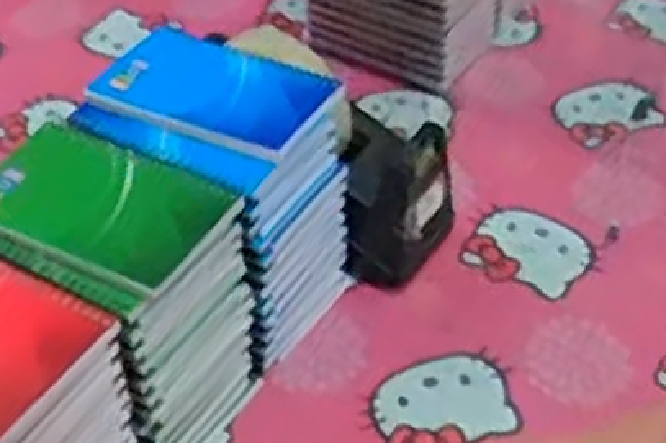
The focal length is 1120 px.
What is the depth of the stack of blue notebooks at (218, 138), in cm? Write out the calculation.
Edges: (151, 31), (344, 292)
Real size ~ 20.0 cm
Apparent size = sqrt((344 - 151)**2 + (292 - 31)**2) = 325 px
Depth = focal length * real size / apparent size = 1120 * 20.0 / 325 = 68.9 cm
